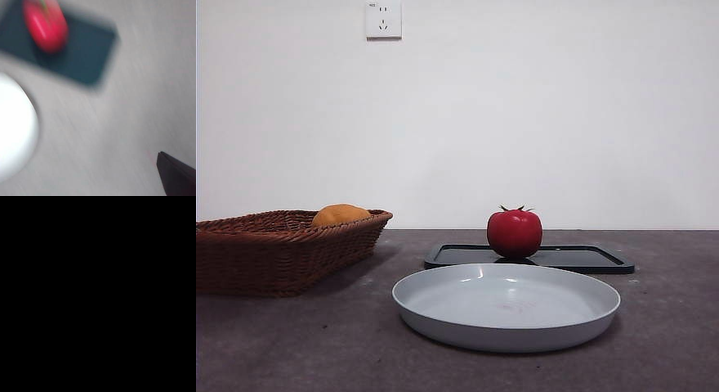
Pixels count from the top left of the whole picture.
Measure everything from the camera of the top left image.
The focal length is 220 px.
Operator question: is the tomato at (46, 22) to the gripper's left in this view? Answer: Yes
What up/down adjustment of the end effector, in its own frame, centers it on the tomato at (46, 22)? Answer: Should be 7.3 centimetres up.
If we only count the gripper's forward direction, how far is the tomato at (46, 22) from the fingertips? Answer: About 33.0 centimetres.
